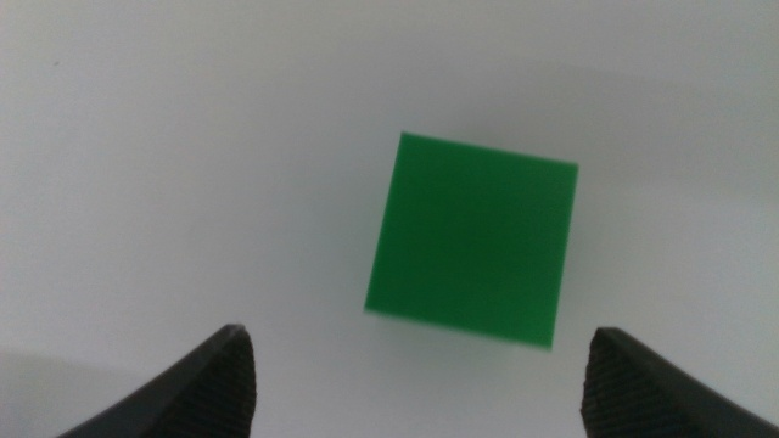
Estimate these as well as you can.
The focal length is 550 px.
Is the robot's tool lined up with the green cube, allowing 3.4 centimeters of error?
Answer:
Yep.
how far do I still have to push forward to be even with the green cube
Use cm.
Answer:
4.2 centimeters.
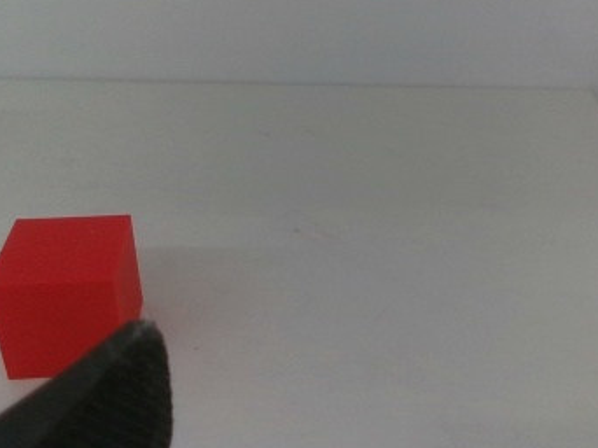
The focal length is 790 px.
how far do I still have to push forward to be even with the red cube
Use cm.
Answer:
19.1 centimeters.
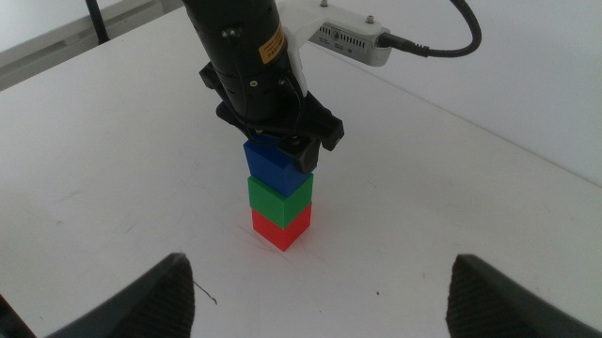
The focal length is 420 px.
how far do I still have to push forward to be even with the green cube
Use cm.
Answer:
30.0 centimeters.
